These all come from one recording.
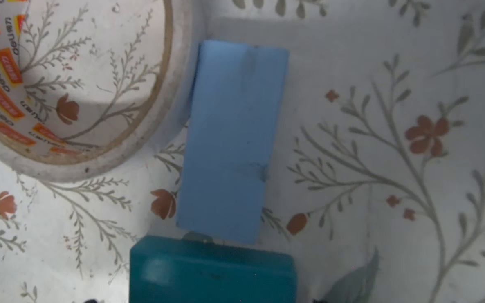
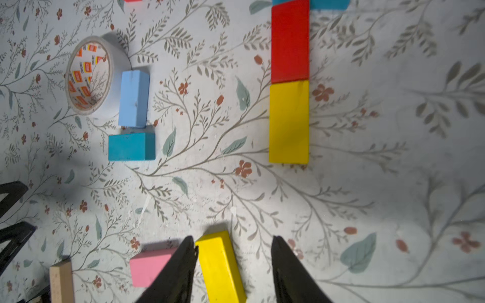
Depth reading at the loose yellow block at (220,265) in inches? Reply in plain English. It's roughly 6 inches from the lens.
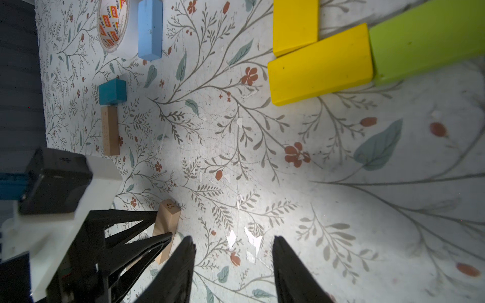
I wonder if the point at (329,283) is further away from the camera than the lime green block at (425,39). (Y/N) Y
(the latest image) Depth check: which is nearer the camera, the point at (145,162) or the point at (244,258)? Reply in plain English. That would be the point at (244,258).
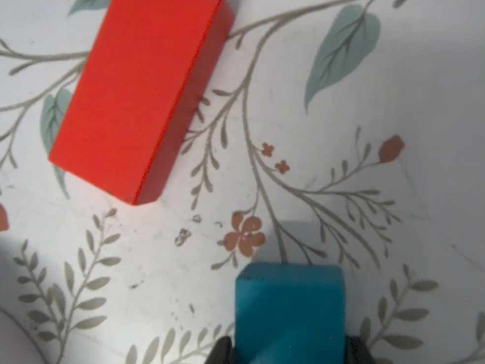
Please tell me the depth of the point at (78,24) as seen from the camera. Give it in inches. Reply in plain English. Its depth is about 5 inches.
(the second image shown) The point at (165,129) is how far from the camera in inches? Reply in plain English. That's 8 inches.
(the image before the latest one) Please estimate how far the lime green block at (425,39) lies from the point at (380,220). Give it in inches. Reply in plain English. About 4 inches.
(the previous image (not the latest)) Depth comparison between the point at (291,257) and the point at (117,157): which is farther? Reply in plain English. I'd go with the point at (117,157).
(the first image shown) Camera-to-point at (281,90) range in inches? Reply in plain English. That's 4 inches.
